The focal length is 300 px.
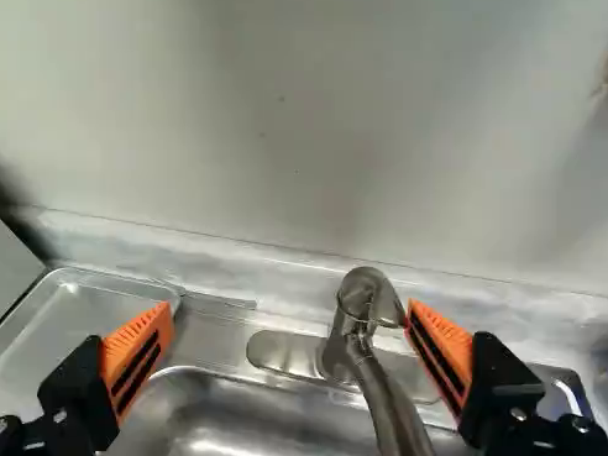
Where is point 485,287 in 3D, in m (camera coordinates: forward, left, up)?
(0.385, -0.230, -0.076)

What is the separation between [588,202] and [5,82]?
24.09 inches

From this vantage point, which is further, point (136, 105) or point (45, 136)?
point (45, 136)

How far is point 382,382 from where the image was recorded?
0.214m

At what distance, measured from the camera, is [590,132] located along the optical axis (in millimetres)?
254

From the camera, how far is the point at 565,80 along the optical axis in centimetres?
23.2

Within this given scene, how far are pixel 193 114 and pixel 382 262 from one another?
291 millimetres

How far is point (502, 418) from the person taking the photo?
0.343 feet

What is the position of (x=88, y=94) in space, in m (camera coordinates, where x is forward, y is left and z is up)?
(0.296, 0.224, 0.138)

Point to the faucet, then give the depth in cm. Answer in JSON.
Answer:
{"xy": [373, 396], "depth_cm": 20.6}

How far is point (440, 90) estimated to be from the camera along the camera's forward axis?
0.250 metres

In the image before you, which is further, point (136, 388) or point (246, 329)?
point (246, 329)

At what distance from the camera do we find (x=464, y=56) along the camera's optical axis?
231mm

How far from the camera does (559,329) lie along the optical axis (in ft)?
1.287

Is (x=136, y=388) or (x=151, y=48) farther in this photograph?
(x=151, y=48)

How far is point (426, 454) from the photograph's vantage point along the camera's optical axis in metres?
0.166

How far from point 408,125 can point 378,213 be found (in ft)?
0.343

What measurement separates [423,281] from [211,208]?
29.2 centimetres
